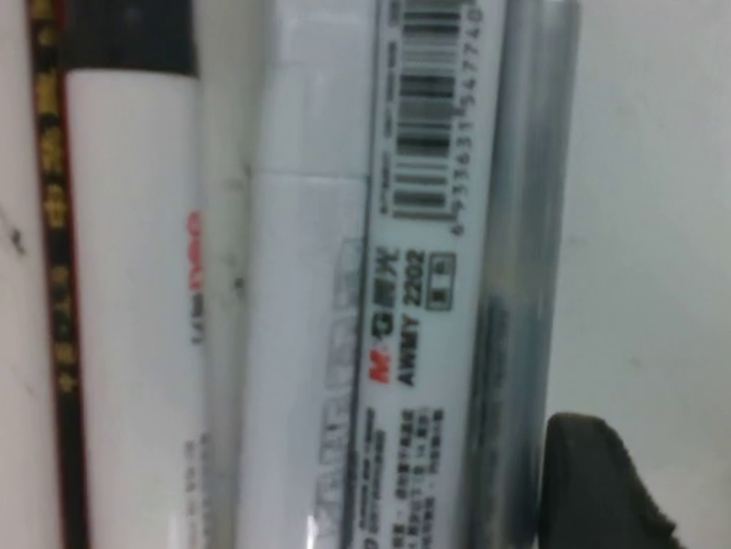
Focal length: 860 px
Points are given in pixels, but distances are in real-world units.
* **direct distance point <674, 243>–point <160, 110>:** 3 inches
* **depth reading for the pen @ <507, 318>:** 4 inches
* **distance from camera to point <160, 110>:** 4 inches
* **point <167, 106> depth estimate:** 4 inches
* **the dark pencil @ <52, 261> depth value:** 5 inches
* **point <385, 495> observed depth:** 4 inches
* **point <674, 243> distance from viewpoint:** 5 inches
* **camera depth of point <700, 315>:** 5 inches
